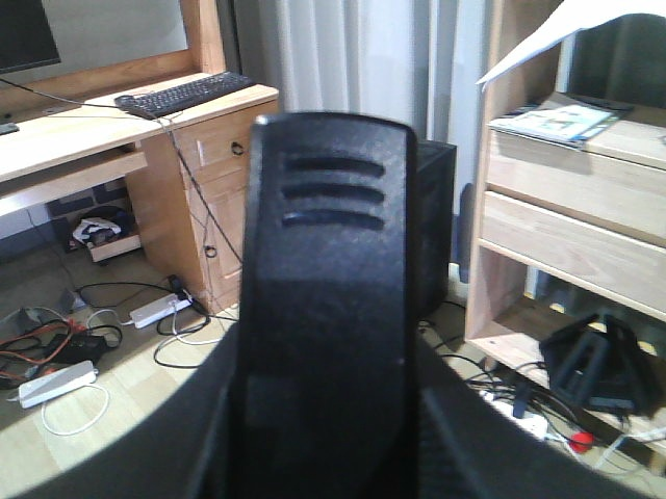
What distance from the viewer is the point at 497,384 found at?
139.1 cm

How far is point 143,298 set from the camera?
183.0 cm

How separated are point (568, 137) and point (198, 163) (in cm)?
94.1

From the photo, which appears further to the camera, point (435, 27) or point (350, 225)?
point (435, 27)

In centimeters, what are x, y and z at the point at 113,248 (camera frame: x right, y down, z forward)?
(-79.8, 9.4, 202.4)

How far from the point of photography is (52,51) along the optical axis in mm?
1512

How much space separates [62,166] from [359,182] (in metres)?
1.299

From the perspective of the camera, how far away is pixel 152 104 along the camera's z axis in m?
1.422

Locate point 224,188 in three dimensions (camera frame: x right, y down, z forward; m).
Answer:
(-0.286, -0.110, 1.561)

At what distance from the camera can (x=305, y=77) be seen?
2.138m

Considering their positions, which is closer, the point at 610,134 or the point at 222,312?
the point at 610,134

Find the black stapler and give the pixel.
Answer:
[592, 366]

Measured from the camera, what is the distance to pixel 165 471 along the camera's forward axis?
3.00 inches

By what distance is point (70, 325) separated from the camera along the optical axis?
1.705 meters

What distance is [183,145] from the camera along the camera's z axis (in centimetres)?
141.2

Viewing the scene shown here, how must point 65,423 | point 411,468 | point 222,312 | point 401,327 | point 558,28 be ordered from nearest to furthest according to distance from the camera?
point 411,468 < point 401,327 < point 558,28 < point 65,423 < point 222,312

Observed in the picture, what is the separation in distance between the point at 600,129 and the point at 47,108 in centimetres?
143.6

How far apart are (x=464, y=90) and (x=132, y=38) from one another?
139.4 cm
